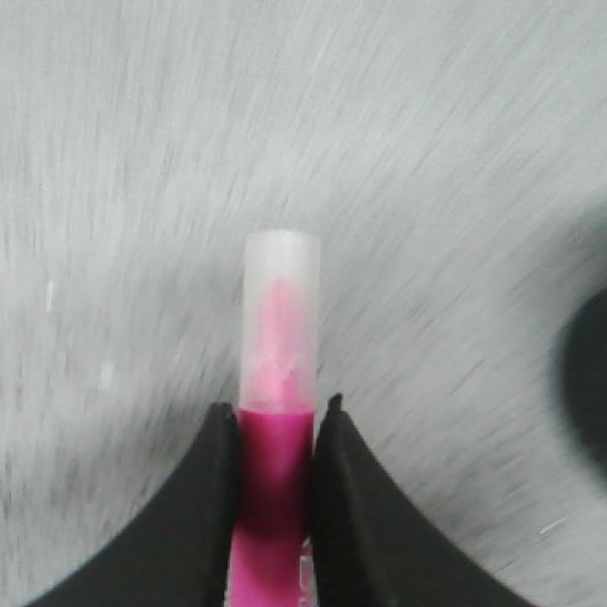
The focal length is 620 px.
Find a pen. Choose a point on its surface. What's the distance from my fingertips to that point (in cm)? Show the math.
Where the fingertips would meet: pixel (278, 455), depth ≈ 11.6 cm
Pen: pixel (277, 380), depth ≈ 10.7 cm
Ahead = object depth − fingertip depth = 10.7 − 11.6 = -0.9 cm
Right of the fingertips ≈ 0.0 cm
Down from the fingertips ≈ -1.6 cm
Distance = √(ahead² + right² + down²) = √((-0.9)² + 0.0² + (-1.6)²) = 1.8 cm
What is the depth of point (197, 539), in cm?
7.2
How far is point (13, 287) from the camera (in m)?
0.234
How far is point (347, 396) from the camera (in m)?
0.221
